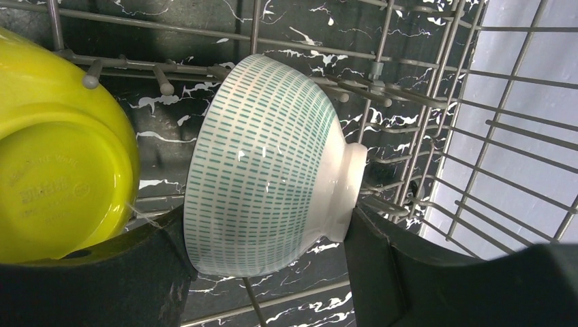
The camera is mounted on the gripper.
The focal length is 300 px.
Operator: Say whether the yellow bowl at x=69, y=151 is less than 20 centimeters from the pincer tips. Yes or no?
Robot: Yes
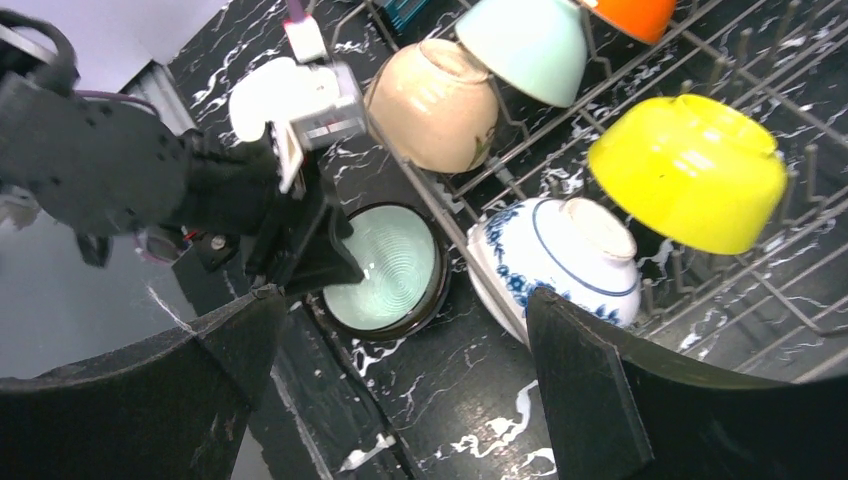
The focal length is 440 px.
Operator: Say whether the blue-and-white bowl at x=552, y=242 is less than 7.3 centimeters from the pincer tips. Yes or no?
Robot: No
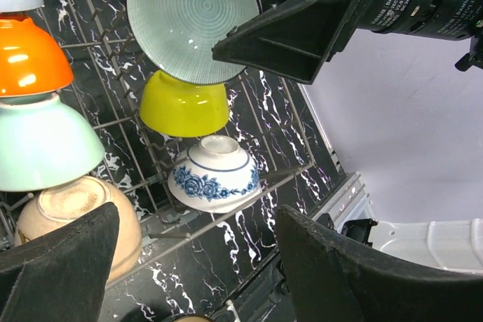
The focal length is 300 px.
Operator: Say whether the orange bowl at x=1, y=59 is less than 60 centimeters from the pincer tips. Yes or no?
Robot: Yes
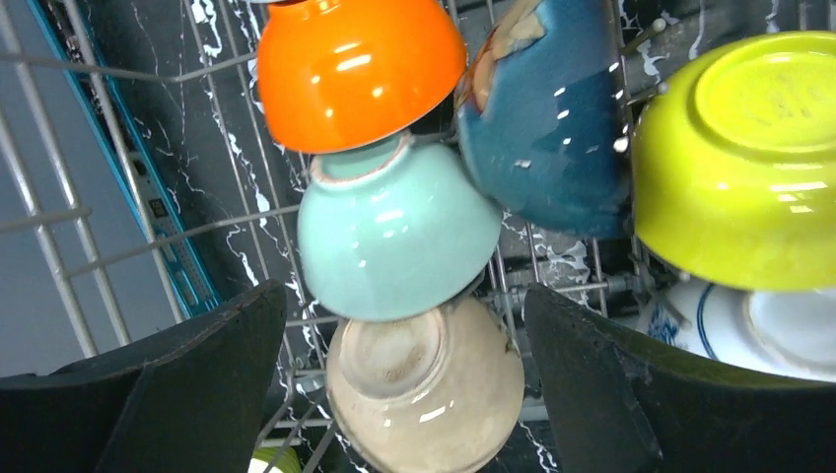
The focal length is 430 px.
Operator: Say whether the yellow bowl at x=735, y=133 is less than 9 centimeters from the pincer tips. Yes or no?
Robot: No
